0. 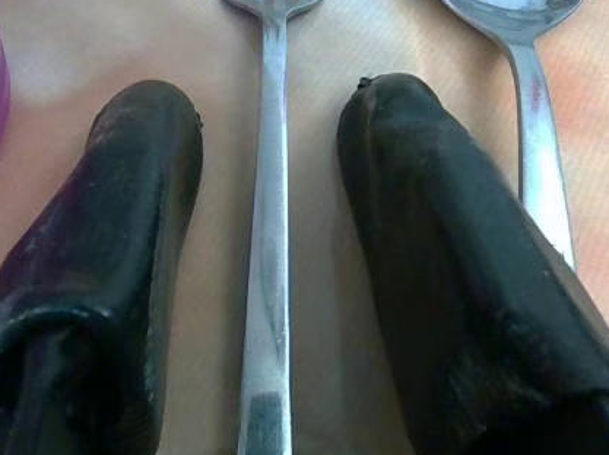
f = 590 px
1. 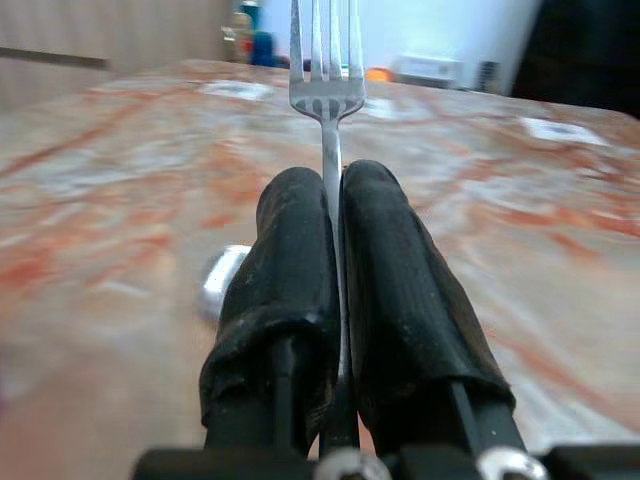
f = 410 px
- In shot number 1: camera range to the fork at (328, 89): 0.124 m.
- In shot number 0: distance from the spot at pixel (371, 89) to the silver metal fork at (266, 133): 0.020 m.
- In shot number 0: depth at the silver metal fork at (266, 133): 0.105 m.
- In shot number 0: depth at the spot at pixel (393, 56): 0.118 m.
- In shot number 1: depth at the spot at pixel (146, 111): 0.549 m.
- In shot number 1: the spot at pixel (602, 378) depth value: 0.212 m.
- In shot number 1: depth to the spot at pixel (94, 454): 0.163 m.
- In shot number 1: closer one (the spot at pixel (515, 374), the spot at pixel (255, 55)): The spot at pixel (515, 374).
